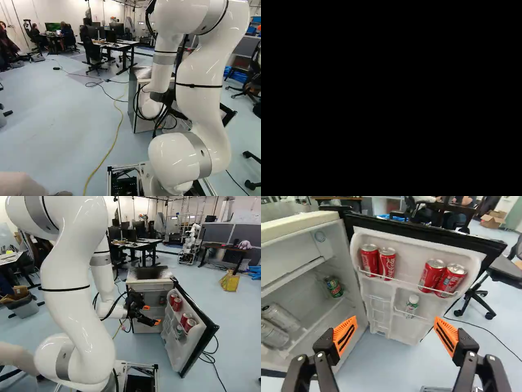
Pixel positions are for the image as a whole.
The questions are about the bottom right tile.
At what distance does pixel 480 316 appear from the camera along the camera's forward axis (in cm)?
108.3

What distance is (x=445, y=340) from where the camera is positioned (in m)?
0.140

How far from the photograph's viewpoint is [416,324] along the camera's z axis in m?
0.567

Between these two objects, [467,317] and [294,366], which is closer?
[294,366]

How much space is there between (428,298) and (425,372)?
23.82 inches

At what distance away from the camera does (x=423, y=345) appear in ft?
2.638

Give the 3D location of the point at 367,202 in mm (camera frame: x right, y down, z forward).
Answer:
(-758, -2562, 2613)

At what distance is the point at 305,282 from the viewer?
1.908 ft

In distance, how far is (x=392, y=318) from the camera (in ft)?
1.843

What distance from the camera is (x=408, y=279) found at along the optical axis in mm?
388

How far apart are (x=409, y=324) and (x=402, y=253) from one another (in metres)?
0.411

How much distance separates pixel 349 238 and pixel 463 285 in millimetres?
418

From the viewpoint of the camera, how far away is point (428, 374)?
2.220ft

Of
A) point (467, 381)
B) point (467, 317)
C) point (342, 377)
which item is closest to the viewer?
point (467, 381)

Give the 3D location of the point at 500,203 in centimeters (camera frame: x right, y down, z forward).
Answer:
(478.7, -424.5, 408.1)

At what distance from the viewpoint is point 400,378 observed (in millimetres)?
643

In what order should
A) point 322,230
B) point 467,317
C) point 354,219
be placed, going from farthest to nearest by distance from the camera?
point 467,317, point 322,230, point 354,219

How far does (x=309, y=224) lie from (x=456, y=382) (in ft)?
1.336

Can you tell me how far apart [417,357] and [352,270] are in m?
0.744

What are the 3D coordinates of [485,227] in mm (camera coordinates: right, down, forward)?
(4119, -3198, 4335)

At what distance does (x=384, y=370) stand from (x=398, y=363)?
0.108 m

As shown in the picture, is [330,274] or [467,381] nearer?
[467,381]

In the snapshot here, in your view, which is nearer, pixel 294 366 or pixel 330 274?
pixel 294 366
